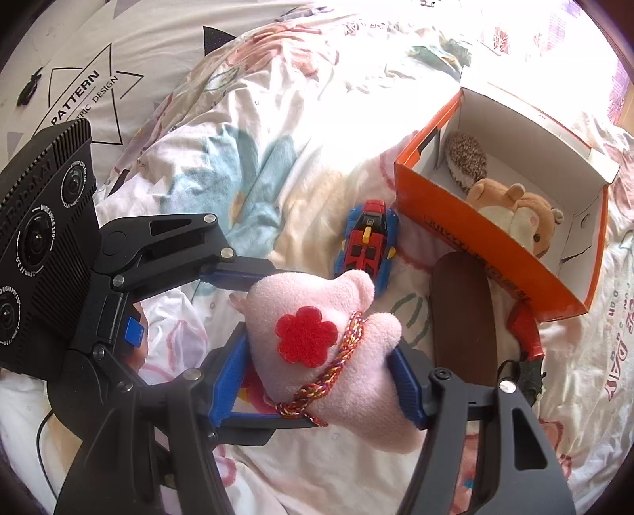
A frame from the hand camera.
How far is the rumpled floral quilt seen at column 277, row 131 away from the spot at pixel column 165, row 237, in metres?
about 0.289 metres

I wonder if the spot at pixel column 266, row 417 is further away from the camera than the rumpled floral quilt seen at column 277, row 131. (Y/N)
N

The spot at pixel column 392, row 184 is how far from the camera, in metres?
about 0.286 metres

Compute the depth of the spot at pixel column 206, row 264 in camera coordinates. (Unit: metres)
about 0.117 metres

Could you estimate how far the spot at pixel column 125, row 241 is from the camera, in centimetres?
about 10.5 centimetres

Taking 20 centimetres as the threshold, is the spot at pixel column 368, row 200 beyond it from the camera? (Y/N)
Y

